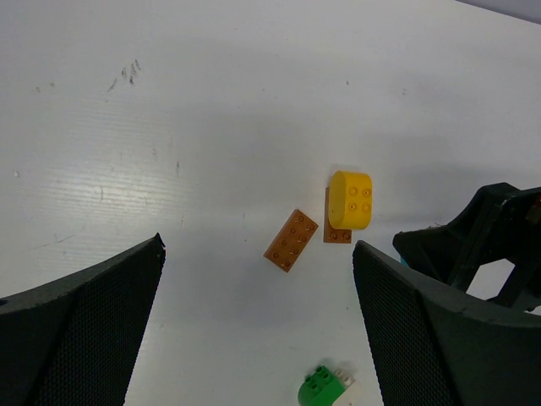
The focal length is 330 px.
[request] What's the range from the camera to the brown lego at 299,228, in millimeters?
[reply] The depth is 365 mm.
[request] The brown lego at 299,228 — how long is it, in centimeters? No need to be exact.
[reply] Estimated 6 cm.
